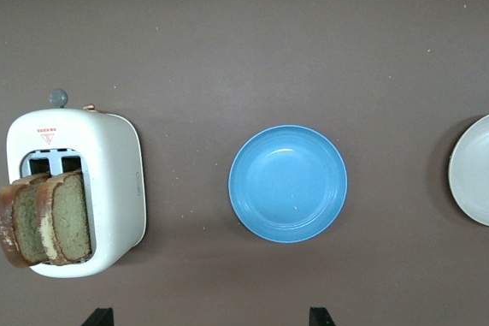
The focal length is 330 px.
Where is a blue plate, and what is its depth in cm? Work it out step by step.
Pixel: (287, 182)
Edge pixels: (228, 183), (347, 183)
Apparent span = 347 - 228 = 119 px
Actual span ≈ 19.9 cm
Distance = focal length * actual span / apparent span = 330 * 19.9 / 119 = 55.2 cm
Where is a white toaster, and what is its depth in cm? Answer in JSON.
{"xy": [111, 180], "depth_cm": 43.9}
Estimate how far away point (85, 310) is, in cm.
61.3
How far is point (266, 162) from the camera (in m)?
0.566
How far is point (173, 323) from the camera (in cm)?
61.4
